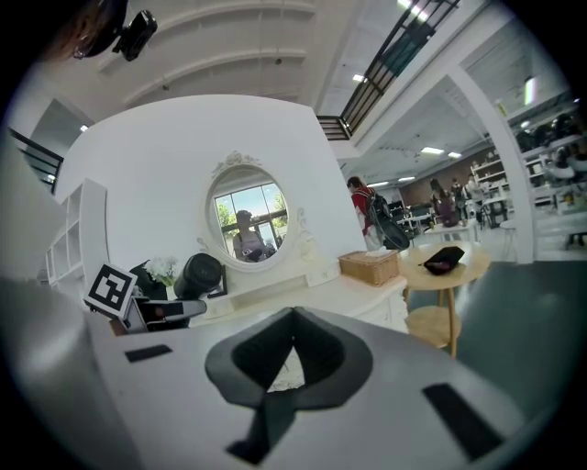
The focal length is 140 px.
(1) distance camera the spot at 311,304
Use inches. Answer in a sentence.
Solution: It's 19.1 inches away.
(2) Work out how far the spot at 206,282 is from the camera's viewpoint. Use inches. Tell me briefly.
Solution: Somewhere near 7.9 inches.
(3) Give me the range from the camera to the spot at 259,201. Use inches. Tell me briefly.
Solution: 30.9 inches from the camera.
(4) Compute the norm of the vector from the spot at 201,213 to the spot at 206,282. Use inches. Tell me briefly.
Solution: Around 25.6 inches.
